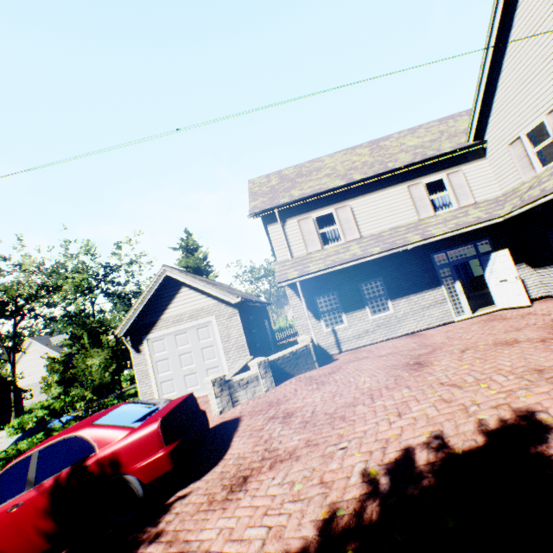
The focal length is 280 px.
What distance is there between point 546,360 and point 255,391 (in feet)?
20.4

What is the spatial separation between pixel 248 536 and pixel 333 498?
931 millimetres

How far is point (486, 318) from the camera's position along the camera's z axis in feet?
34.6

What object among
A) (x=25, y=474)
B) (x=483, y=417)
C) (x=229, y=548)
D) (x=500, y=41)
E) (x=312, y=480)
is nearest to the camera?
(x=229, y=548)

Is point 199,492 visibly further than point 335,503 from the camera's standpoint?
Yes

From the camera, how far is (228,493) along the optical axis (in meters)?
3.63

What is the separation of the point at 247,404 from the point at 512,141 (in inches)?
527

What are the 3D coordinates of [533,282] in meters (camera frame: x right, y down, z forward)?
(10.52, 0.23, 11.31)

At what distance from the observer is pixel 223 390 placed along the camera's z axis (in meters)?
7.21

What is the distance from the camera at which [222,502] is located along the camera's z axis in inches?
138

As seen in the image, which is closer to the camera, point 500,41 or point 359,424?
point 359,424

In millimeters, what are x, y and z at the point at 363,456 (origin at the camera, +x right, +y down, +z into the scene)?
(1077, 2233, 3428)

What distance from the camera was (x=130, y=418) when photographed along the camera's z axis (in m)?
4.59

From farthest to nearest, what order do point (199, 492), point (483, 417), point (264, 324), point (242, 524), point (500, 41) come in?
point (264, 324), point (500, 41), point (199, 492), point (483, 417), point (242, 524)

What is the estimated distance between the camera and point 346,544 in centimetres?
228

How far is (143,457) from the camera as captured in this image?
4105mm

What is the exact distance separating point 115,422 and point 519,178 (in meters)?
15.0

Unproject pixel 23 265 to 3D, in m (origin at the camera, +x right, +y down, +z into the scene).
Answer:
(-23.25, -0.99, 25.44)

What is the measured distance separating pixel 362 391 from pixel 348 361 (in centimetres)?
378

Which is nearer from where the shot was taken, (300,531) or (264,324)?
(300,531)

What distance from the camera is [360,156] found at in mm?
15422

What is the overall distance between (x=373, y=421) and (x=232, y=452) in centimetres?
243

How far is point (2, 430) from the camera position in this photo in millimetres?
31344
